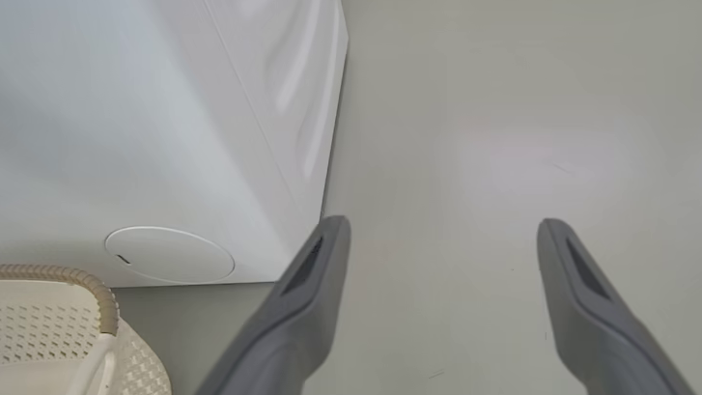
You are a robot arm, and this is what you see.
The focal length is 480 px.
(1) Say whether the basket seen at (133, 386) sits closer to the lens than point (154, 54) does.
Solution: nope
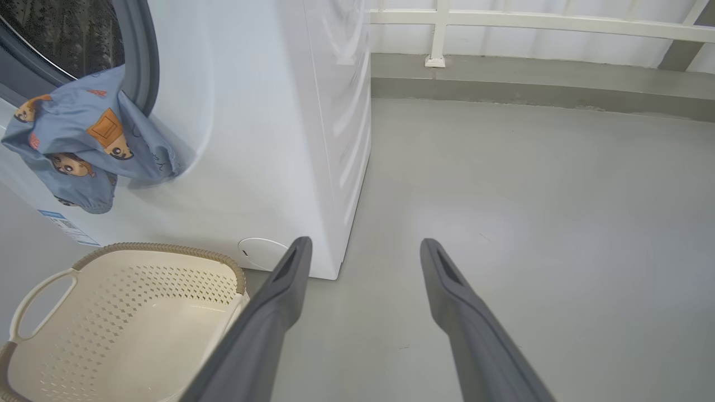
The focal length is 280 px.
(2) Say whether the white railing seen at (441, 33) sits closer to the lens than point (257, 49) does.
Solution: nope
